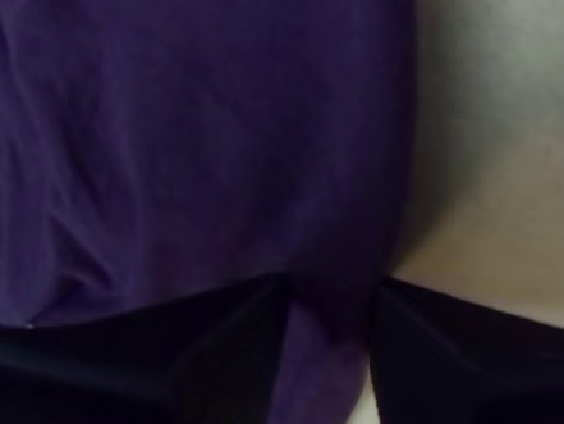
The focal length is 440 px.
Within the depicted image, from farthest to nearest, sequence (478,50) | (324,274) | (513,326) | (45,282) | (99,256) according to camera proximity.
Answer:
(45,282) > (99,256) > (324,274) > (478,50) > (513,326)

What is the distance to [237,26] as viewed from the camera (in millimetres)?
102

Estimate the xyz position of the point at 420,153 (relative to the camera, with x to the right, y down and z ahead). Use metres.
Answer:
(0.030, -0.013, 0.092)

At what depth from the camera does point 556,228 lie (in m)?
0.082

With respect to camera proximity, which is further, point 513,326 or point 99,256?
point 99,256

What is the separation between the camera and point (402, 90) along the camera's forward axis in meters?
0.087

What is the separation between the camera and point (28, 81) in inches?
5.59

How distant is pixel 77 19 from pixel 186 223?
79 millimetres

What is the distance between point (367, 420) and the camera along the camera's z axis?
12.6 cm

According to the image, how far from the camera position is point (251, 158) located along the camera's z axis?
0.112 metres

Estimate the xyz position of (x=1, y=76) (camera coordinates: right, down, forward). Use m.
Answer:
(-0.125, -0.055, 0.158)

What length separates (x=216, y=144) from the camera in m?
0.115

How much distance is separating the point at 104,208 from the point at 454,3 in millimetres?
127

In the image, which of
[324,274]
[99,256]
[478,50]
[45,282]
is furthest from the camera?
[45,282]

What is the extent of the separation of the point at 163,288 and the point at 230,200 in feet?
0.156

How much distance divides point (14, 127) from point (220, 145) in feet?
0.364

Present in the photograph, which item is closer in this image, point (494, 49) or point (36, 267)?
point (494, 49)

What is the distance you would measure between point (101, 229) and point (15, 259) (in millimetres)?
86

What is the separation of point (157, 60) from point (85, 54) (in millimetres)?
36

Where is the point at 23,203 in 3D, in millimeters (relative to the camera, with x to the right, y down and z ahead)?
(-117, -1, 174)

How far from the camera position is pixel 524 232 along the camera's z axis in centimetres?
8.6

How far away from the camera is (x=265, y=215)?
0.115 m

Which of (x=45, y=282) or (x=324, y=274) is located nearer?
(x=324, y=274)
